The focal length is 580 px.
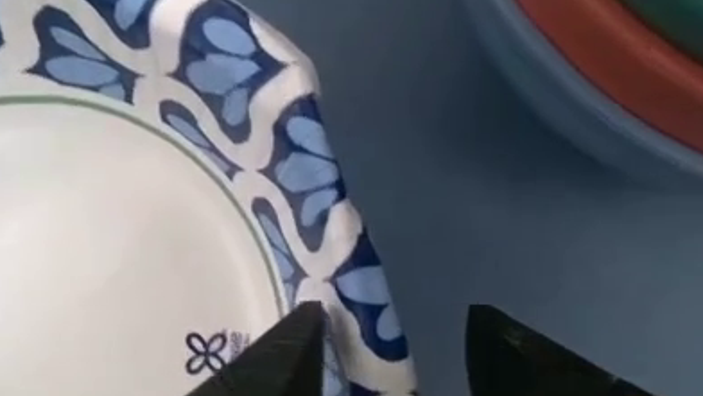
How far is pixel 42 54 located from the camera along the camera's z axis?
4.83 inches

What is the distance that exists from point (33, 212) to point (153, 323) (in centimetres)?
4.0

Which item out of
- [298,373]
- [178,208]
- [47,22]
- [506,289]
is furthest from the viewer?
[506,289]

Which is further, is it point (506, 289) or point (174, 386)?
point (506, 289)

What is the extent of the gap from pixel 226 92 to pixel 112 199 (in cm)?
4.9

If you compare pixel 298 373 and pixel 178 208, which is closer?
pixel 298 373

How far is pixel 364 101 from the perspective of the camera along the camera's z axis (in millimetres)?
175

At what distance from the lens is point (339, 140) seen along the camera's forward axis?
173 millimetres

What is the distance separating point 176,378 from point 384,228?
0.070 meters

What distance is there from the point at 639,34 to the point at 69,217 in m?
0.128

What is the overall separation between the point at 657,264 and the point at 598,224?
2.1cm

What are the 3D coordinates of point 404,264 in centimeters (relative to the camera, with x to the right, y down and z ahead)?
(1.5, 1.9, 16.7)

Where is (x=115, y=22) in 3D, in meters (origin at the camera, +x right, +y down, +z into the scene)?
(-0.045, -0.034, 0.111)

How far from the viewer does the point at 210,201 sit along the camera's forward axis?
136 mm

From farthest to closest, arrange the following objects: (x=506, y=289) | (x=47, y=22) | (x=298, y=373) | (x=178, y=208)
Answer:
1. (x=506, y=289)
2. (x=178, y=208)
3. (x=47, y=22)
4. (x=298, y=373)

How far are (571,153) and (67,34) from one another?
0.451 feet

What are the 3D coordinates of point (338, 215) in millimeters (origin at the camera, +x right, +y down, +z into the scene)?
(-2, 3, 103)

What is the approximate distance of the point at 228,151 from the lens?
0.124 m

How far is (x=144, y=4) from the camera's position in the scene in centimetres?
10.8

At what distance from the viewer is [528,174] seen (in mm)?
173

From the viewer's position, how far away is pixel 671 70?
0.092 m

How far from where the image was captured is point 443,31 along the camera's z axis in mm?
181
